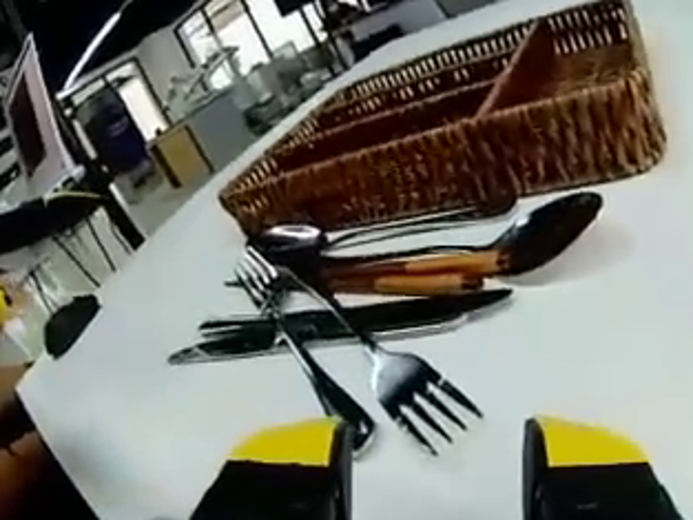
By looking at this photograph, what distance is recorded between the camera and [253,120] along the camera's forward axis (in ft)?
16.766

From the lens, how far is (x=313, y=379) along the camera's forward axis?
22.2 cm

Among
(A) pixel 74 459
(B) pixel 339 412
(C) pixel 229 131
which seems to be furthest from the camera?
(C) pixel 229 131

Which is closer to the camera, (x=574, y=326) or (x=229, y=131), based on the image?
(x=574, y=326)

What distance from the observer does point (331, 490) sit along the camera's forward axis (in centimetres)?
8.3

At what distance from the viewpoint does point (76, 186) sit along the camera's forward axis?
658 millimetres

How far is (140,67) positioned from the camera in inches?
216.84

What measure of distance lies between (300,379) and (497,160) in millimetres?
158

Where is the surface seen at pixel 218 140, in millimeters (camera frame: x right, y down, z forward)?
(-1386, -1220, 4718)

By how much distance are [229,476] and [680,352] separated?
14.0 cm

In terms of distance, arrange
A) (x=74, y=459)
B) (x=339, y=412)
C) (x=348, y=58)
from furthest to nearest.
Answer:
1. (x=348, y=58)
2. (x=74, y=459)
3. (x=339, y=412)

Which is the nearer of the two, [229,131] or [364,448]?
[364,448]

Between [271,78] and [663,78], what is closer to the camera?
[663,78]

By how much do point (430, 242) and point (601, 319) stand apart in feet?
0.413

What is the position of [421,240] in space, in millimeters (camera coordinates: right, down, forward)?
(45, -12, 276)

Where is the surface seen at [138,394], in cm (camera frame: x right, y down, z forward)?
(-15.2, 9.8, 30.4)

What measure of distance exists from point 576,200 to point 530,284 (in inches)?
1.70

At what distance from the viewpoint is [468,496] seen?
131mm

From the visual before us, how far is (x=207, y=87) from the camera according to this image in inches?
208.46

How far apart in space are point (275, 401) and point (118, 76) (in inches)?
256.42

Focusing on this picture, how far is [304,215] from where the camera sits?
0.356 metres

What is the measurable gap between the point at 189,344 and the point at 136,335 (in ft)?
0.358

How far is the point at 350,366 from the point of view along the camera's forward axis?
218 mm
